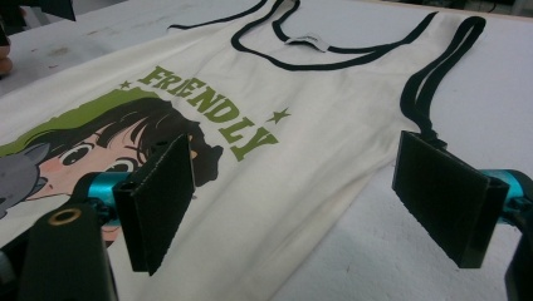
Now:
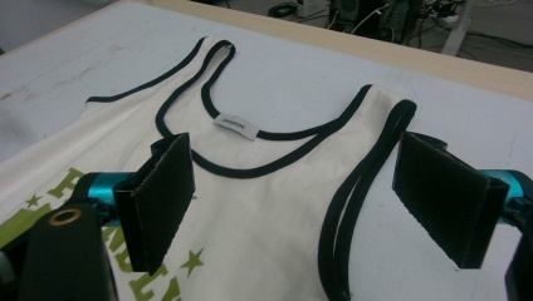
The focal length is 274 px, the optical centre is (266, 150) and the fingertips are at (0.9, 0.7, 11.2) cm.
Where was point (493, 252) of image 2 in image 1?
out of view
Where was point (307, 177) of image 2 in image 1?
[380, 71]
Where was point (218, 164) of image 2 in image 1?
[294, 64]
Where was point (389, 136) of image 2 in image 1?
[458, 45]
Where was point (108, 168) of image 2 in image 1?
[188, 69]
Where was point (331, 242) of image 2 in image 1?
[411, 106]
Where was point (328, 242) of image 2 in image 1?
[409, 105]
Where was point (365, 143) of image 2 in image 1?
[433, 51]
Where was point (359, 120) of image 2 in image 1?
[426, 38]
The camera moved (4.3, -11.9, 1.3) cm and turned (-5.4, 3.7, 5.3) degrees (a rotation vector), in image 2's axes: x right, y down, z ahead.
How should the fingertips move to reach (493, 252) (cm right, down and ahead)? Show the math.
Same point in image 1: out of view, so can't triangulate
Depth by eye ≈ 16.4 cm
Right of the camera = (x − centre x) × depth / focal length = (493 − 266) × 16.4 / 274 = 13.6 cm
Down from the camera = (y − centre y) × depth / focal length = (252 − 150) × 16.4 / 274 = 6.1 cm
From the fingertips = (right, down, depth) − fingertips = (13.6, 6.1, 16.4) − (0.9, 0.7, 11.2) = (12.7, 5.4, 5.2) cm
If I closed now, would that point be between the fingertips? no
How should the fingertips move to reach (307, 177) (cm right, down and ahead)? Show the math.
Same point in image 1: (380, 71)
Lens distortion: small
Corrected for the turn = (380, 71) rotated by (5.4, -3.7, -5.3) degrees = (354, 35)
Disparity in y = 35 − 177 = -142 px
Pixels from centre = 35 − 150 = -115 px
Depth = (focal length × move down − pixels from centre × move ahead) / disparity = (274 × (-11.9) − (-115) × 1.3) / (-142) = (-3260.6 − (-149.5)) / (-142) = -3111.1 / (-142) = 21.9 cm
Right of the camera = (x − centre x) × depth / focal length = (307 − 266) × 21.9 / 274 = 3.3 cm
Down from the camera = (y − centre y) × depth / focal length = (177 − 150) × 21.9 / 274 = 2.2 cm
From the fingertips = (right, down, depth) − fingertips = (3.3, 2.2, 21.9) − (0.9, 0.7, 11.2) = (2.4, 1.5, 10.7) cm
If I closed now, would that point be between the fingertips? no
